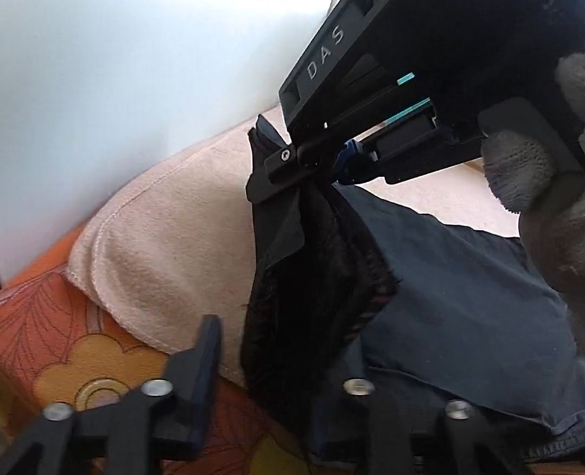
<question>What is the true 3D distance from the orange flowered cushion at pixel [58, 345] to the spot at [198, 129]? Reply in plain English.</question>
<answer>Straight-line distance, the orange flowered cushion at pixel [58, 345] to the spot at [198, 129]: 22.4 cm.</answer>
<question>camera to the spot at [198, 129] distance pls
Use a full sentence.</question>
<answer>The image puts the spot at [198, 129] at a depth of 27.8 cm.</answer>
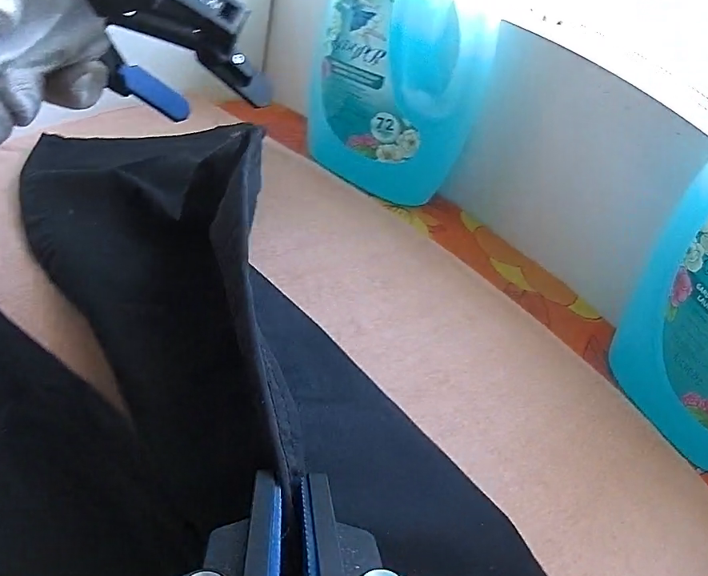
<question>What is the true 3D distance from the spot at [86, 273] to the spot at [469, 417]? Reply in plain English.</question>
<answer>Straight-line distance, the spot at [86, 273] to the spot at [469, 417]: 22.7 cm.</answer>
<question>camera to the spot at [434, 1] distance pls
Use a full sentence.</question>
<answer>The image puts the spot at [434, 1] at a depth of 33.1 cm.</answer>
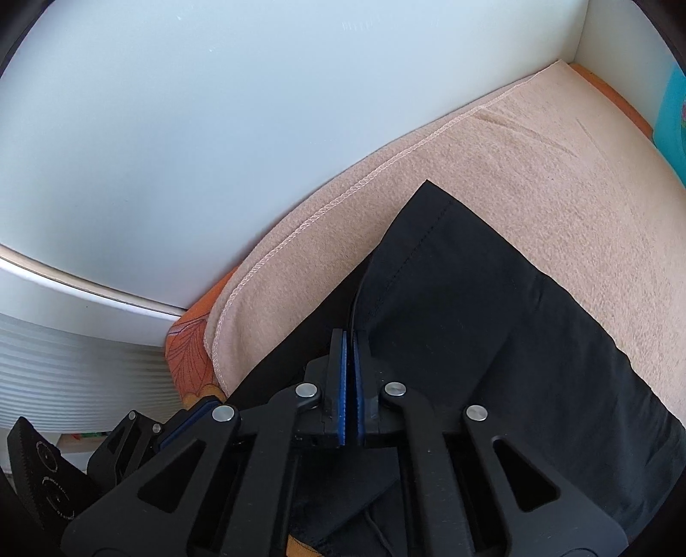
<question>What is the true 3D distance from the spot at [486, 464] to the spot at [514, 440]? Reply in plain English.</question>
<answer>Straight-line distance, the spot at [486, 464] to the spot at [514, 440]: 1.2 cm.</answer>
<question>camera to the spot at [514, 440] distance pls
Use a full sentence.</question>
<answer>The image puts the spot at [514, 440] at a depth of 4.7 cm.</answer>
